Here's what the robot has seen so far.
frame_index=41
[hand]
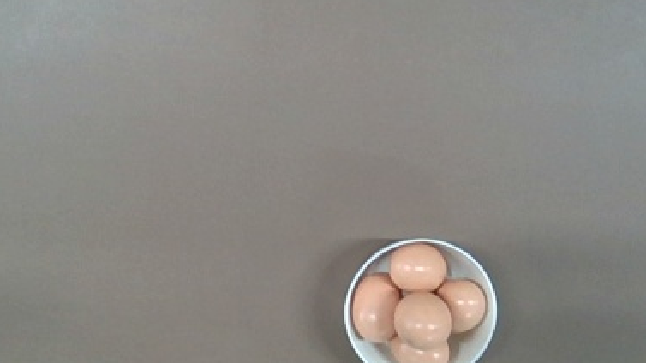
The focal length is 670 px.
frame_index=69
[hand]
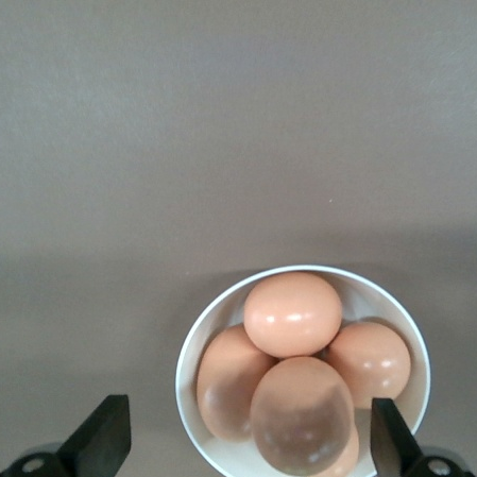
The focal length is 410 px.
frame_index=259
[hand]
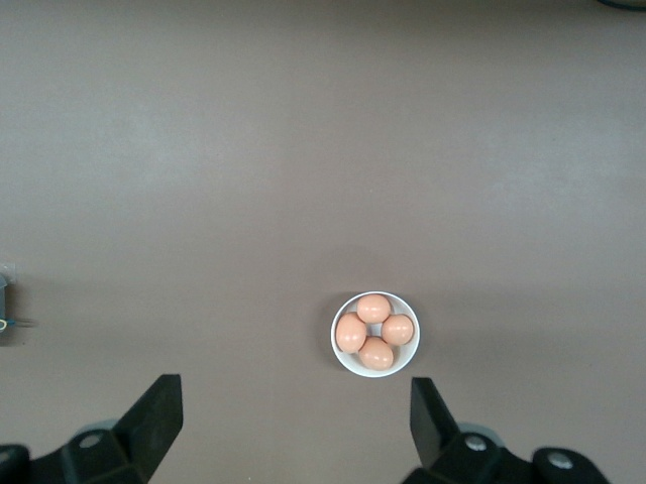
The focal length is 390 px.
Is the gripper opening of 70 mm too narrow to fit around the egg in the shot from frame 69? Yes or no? No
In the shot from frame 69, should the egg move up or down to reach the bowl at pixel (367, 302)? up
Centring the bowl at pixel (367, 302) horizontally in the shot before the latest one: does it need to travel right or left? left
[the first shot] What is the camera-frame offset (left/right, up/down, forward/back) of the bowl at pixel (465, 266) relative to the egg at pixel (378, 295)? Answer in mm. 72 to the right; 20 up; 13 forward
